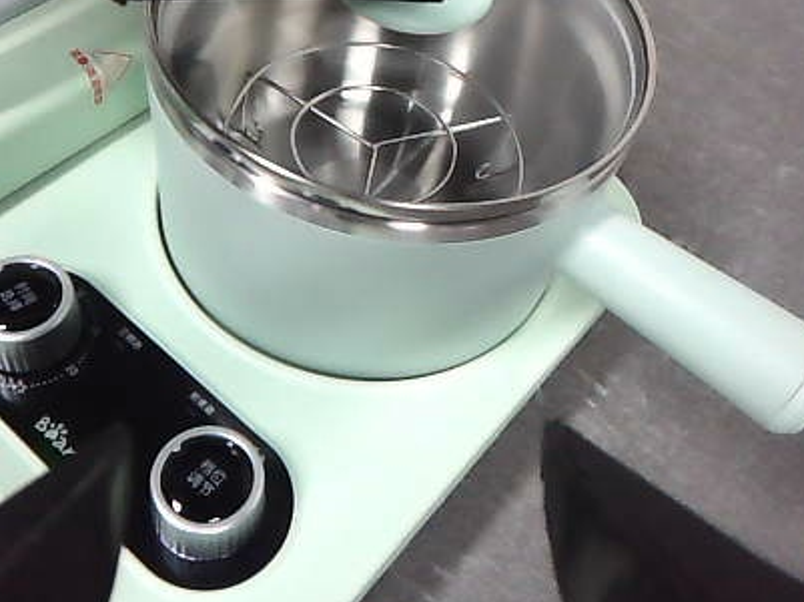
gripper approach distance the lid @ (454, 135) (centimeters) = 22.3
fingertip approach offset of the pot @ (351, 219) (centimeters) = 12.0
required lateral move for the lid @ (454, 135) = right
